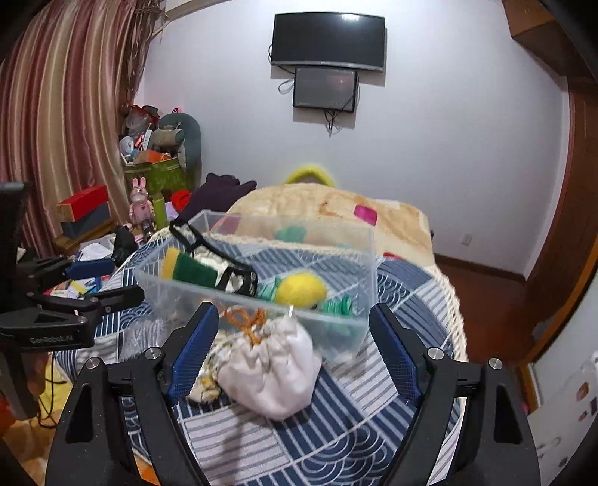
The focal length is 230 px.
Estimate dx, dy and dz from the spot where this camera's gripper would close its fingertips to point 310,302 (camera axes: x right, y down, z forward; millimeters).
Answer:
(14, 9, 63)

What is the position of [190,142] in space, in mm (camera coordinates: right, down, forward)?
(-768, -798, 1488)

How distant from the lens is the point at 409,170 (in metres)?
1.322

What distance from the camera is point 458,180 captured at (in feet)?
4.037

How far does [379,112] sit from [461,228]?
1.013 meters

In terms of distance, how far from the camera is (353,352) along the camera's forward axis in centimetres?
19.3

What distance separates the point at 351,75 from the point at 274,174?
87.8 centimetres

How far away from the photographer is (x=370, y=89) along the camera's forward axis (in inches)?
44.55

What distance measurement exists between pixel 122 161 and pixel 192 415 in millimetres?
1891

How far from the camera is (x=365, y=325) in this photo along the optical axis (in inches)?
6.50

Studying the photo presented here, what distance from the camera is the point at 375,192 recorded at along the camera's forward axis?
4.832 feet

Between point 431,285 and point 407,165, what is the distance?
4.327 ft

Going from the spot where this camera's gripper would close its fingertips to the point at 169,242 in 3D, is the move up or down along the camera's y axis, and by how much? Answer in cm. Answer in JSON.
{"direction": "up", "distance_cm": 4.5}

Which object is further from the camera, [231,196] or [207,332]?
[231,196]

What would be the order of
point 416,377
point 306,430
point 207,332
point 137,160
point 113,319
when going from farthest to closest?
point 137,160
point 113,319
point 306,430
point 207,332
point 416,377

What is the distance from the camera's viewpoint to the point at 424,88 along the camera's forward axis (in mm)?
1015

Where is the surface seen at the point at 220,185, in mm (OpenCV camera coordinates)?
(-299, -262, 905)

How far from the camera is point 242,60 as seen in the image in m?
1.212

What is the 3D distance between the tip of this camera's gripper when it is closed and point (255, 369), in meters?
0.054

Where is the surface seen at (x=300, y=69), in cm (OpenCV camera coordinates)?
(5.0, -111.0, 112.3)

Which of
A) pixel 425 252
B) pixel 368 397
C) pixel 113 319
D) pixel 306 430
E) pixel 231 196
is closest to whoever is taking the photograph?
pixel 306 430

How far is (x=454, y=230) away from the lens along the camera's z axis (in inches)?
55.25

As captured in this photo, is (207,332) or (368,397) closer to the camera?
(207,332)

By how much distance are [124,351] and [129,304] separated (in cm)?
9.2

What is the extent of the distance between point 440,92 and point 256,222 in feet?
5.002

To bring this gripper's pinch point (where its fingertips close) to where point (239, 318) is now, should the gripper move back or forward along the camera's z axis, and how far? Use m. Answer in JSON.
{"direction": "forward", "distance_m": 0.050}

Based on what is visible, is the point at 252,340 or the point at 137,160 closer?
the point at 252,340
